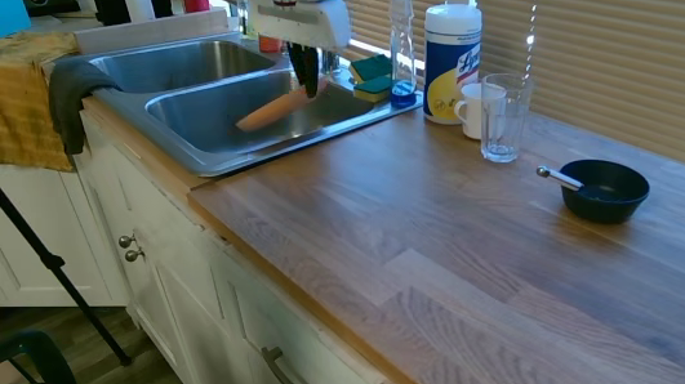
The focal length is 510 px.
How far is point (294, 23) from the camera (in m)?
0.811
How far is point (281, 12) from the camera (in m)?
0.819
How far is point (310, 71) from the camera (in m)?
0.864
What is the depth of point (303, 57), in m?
0.851
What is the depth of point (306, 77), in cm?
87.4
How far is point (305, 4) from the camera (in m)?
0.761
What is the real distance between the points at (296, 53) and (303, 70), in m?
0.030
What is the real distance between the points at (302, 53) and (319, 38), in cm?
6.6
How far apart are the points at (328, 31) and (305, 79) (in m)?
0.128
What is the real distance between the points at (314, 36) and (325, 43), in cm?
2.5
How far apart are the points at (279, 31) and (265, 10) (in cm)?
4.1
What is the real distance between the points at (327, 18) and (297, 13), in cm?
7.3
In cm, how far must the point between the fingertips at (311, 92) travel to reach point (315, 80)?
2.6
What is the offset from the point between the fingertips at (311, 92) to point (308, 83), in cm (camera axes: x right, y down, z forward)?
0.1, -1.0, -2.6
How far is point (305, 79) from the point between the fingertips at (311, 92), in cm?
3.1
